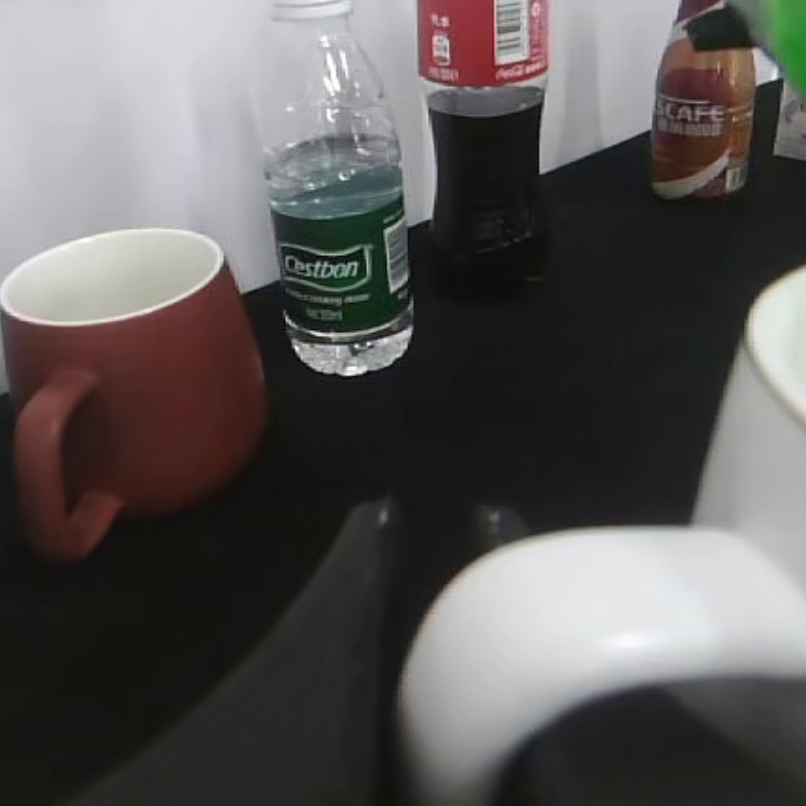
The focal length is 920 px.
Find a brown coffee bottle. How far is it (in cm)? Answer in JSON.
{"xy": [699, 113], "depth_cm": 49.4}
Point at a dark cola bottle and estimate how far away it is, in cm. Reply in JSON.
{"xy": [487, 93], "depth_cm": 40.9}
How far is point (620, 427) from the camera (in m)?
0.348
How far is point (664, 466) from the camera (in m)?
0.327
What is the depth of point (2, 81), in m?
0.379
